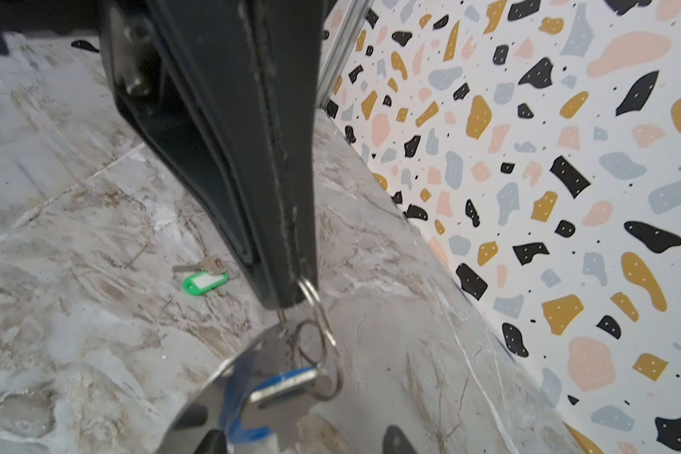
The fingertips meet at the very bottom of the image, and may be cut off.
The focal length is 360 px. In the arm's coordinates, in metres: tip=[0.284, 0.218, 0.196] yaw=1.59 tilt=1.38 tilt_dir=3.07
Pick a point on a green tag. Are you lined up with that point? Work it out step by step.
Green tag: at (200, 282)
Going straight down, the gripper lands: below the picture
Offset right in the picture: about -0.025 m
Offset up in the picture: about 0.209 m
Picture right, in the arm's axes = (cos(yaw), sin(yaw)) = (cos(1.59), sin(1.59)) = (-0.019, 1.000)
Picture up, in the arm's axes = (-sin(yaw), cos(yaw)) = (-1.000, -0.019)
Move = offset right * picture right + offset up * picture up = -0.025 * (-0.019, 1.000) + 0.209 * (-1.000, -0.019) = (-0.209, -0.029) m
New position = tip + move = (0.284, 0.218) + (-0.209, -0.029) = (0.075, 0.189) m
Distance to move = sqrt((-0.209)^2 + (-0.029)^2) = 0.211 m
Lined up (within 0.02 m)? 0.211 >= 0.02, so no
